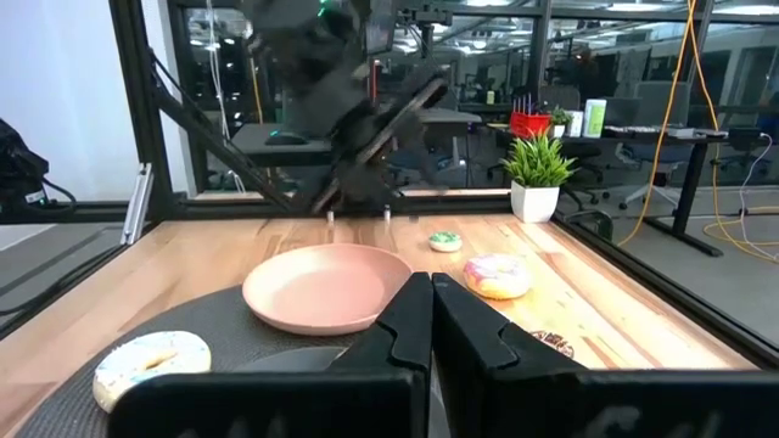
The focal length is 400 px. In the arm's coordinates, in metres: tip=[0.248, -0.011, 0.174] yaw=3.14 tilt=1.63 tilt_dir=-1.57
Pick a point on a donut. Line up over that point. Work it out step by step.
Donut: pixel (161, 353)
Where the gripper would land: below the image
Offset right in the image ≈ -0.208 m
Offset up in the image ≈ 0.186 m
Image right, in the arm's axes = (cos(yaw), sin(yaw)) = (cos(3.14), sin(3.14)) = (-1.000, 0.002)
Image up, in the arm's axes = (-sin(yaw), cos(yaw)) = (-0.002, -1.000)
Move = offset right * image right + offset up * image up = -0.208 * (-1.000, 0.002) + 0.186 * (-0.002, -1.000) = (0.208, -0.186) m
Goal = tip + move = (0.248, -0.011) + (0.208, -0.186) = (0.456, -0.197) m
Length of the move = sqrt(0.208^2 + (-0.186)^2) = 0.279 m
Lined up to begin with (within 0.02 m)? 0.279 >= 0.02, so no
